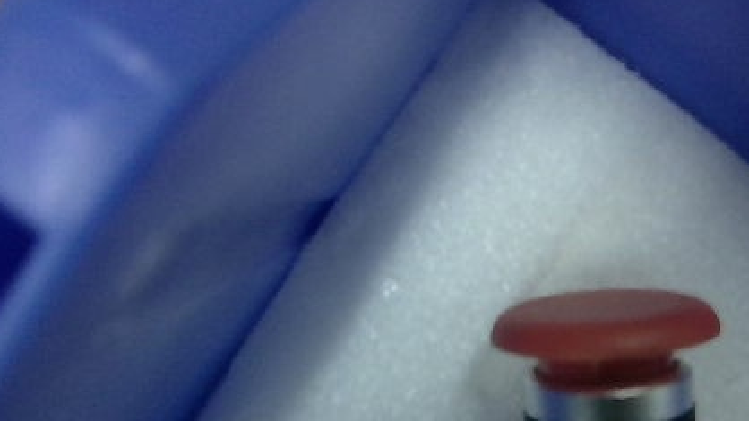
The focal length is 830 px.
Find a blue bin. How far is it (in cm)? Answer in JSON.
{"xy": [86, 233], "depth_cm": 4.9}
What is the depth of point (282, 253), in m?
0.135
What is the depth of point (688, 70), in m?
0.149
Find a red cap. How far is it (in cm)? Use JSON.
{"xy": [617, 337], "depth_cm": 12.7}
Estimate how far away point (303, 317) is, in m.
0.159
